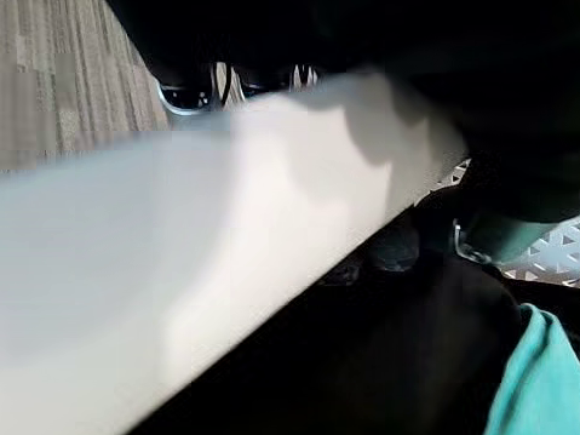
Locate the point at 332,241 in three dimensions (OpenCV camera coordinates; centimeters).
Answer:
(0.8, 0.5, 7.0)

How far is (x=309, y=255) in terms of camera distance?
0.068 metres

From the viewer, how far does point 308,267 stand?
68 mm

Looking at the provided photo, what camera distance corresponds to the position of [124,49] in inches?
41.47

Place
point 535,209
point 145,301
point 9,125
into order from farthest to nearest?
point 9,125 → point 535,209 → point 145,301

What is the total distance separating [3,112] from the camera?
30.31 inches

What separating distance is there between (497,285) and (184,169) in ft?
0.358

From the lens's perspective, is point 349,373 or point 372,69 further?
point 349,373

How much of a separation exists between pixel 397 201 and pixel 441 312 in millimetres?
49

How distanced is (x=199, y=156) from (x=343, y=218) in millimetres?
28

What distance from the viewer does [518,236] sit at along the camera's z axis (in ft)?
0.294

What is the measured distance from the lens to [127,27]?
0.250 feet

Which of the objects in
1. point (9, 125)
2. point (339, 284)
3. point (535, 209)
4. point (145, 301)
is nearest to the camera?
point (145, 301)

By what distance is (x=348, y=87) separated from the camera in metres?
0.069

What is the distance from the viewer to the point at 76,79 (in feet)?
2.998

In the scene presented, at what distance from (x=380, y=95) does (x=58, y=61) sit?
3.423ft

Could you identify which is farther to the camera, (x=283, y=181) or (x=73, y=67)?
(x=73, y=67)

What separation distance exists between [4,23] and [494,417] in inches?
43.65

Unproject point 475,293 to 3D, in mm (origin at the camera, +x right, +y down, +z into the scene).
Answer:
(59, 24, 115)

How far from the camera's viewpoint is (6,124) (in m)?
0.764

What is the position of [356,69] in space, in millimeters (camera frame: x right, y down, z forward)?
(12, -27, 69)

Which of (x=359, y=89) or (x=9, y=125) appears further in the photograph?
(x=9, y=125)
